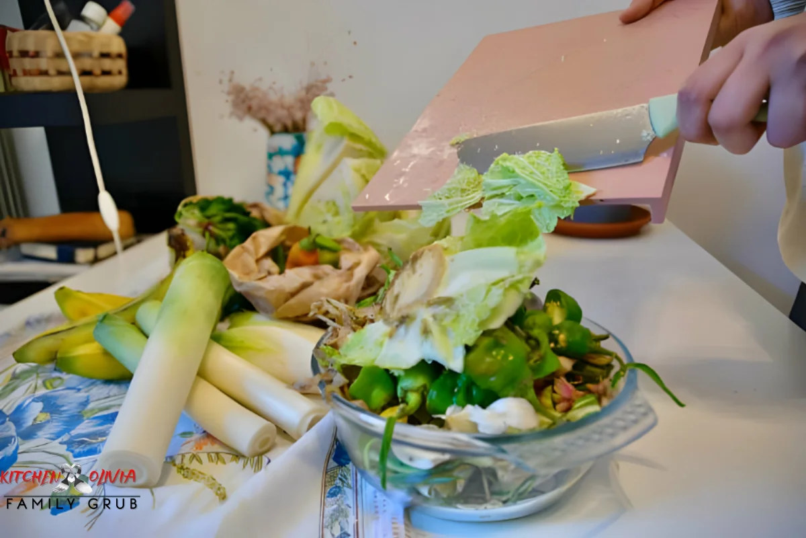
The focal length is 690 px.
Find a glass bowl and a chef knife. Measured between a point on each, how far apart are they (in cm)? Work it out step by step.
Glass bowl: at (492, 456), depth: about 49.0 cm
Chef knife: at (586, 137), depth: about 65.6 cm
Offset across the image: about 28.0 cm
Depth offset = 65.6 - 49.0 = 16.6 cm
Distance = sqrt(offset across the image^2 + depth offset^2) = sqrt(28.0^2 + 16.6^2) = 32.6 cm
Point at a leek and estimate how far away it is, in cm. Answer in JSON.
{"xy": [168, 369], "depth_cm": 64.9}
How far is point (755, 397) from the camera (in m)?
0.69
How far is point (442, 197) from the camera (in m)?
0.67
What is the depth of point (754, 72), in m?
0.55
